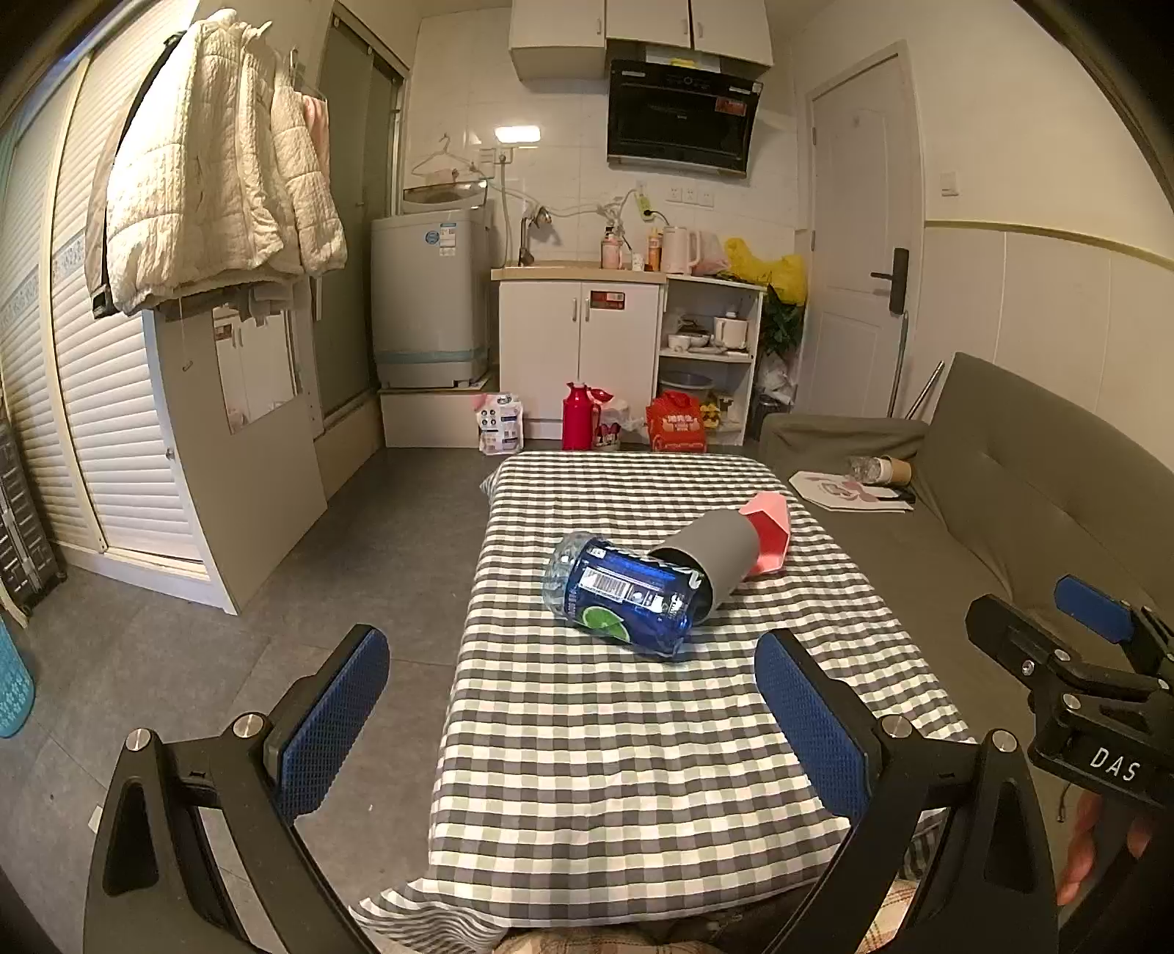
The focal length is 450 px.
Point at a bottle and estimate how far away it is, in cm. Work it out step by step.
Position in the image: (617, 594)
Endpoints: (546, 568), (693, 619)
Span in the image = sqrt((693 - 546)^2 + (619 - 568)^2) = 156 px
Actual span: about 11.7 cm
Depth = focal length * actual span / span in the image = 450 * 11.7 / 156 = 33.8 cm
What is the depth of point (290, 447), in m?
1.255
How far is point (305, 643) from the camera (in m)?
0.935
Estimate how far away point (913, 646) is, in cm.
31.0
